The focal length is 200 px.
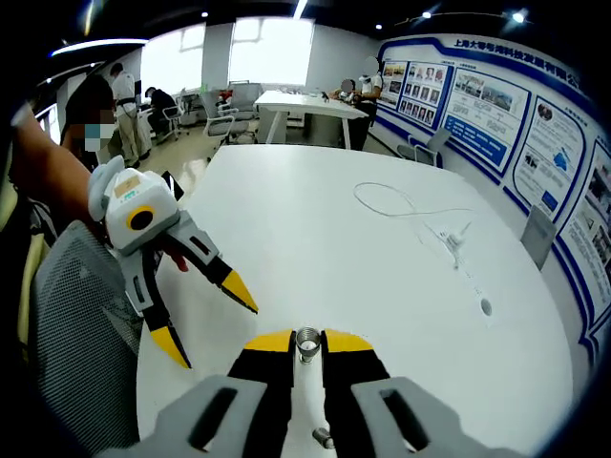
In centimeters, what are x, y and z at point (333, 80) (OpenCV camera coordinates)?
(52.3, -331.9, 334.3)

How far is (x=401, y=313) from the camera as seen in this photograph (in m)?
0.26

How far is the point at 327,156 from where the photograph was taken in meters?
0.64

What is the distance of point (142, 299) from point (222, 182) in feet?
1.23

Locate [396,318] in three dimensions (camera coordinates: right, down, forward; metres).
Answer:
(0.128, 0.121, 0.257)

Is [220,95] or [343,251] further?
[220,95]

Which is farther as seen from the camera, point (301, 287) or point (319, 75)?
point (319, 75)

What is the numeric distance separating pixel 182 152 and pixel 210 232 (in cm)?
304.3

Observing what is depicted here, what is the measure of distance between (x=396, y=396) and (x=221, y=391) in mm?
56

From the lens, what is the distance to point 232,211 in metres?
0.38

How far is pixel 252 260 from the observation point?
0.989 feet

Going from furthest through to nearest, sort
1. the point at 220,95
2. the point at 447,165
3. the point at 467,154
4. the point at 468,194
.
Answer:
the point at 220,95, the point at 447,165, the point at 467,154, the point at 468,194

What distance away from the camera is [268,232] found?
350 millimetres

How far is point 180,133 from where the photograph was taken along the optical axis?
10.511ft

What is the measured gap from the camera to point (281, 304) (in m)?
0.26

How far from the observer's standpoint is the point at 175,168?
2.08 meters

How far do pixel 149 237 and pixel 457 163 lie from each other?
2.75 meters

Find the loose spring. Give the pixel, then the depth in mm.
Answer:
(307, 340), 117 mm
